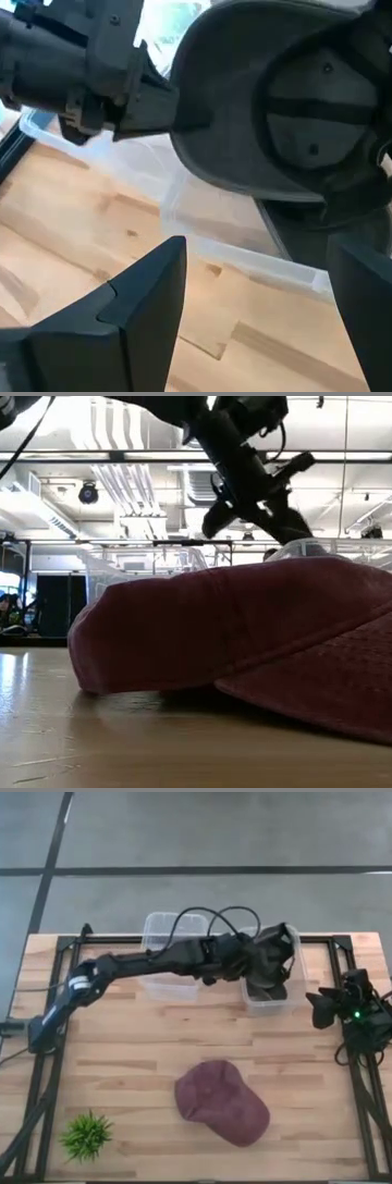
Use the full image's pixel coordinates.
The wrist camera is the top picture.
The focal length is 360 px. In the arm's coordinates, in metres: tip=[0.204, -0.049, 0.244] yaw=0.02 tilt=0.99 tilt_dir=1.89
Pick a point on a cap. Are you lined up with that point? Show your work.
Cap: pixel (320, 110)
Where the gripper would land if lowered vertically: (367, 363)
Error right in the image ≈ 0.013 m (measured parallel to the ground, though from here the point appears left of the landing spot)
Error up in the image ≈ 0.187 m
Image right, in the arm's axes = (cos(yaw), sin(yaw)) = (cos(0.02), sin(0.02)) = (1.000, 0.020)
Image up, in the arm's axes = (-sin(yaw), cos(yaw)) = (-0.020, 1.000)
Move = error right · image right + error up · image up = 0.013 · (1.000, 0.020) + 0.187 · (-0.020, 1.000) = (0.009, 0.187) m
Goal = tip + move = (0.204, -0.049) + (0.009, 0.187) = (0.213, 0.138) m
Length of the move = √(0.009² + 0.187²) = 0.187 m
Lined up (within 0.02 m)? 0.187 ≥ 0.02, so no
